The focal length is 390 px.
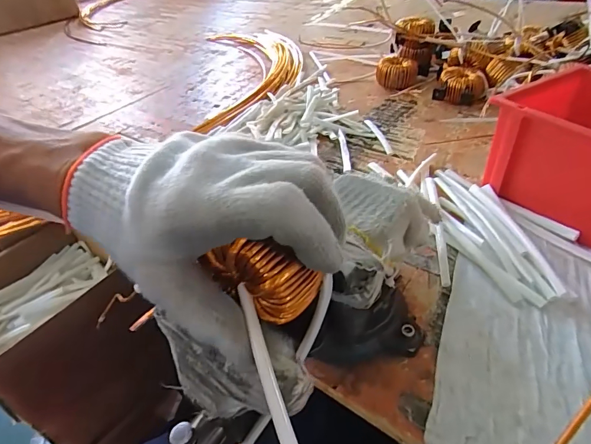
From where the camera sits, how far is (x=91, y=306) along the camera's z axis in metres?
0.698

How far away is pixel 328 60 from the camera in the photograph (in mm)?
878

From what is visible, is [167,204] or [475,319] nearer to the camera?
[167,204]

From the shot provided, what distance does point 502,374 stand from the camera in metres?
0.310

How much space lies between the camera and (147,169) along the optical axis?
0.672ft

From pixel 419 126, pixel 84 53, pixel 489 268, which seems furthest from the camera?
pixel 84 53

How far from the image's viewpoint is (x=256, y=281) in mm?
200

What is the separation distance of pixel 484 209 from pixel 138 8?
1552 millimetres

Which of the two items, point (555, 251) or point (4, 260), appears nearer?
point (555, 251)

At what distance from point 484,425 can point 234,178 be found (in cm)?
25.7

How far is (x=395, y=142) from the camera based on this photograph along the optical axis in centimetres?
59.8

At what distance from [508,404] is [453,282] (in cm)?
11.7

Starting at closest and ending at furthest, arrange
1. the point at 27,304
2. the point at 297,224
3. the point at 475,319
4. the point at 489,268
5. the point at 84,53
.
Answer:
1. the point at 297,224
2. the point at 475,319
3. the point at 489,268
4. the point at 27,304
5. the point at 84,53

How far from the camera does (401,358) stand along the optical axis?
1.080 ft

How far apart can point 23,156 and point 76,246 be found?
856 millimetres

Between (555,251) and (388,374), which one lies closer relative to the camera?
(388,374)

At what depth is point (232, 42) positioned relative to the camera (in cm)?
104.5

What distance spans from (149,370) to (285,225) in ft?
2.671

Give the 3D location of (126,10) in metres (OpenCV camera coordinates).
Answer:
(-0.667, -0.835, 1.533)

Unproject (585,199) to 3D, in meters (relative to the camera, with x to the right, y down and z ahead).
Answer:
(0.288, -0.022, 0.385)

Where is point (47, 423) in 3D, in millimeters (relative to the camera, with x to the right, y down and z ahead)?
(-504, 409, 788)

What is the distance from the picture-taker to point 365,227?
0.287m

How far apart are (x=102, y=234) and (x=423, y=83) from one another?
0.681 metres
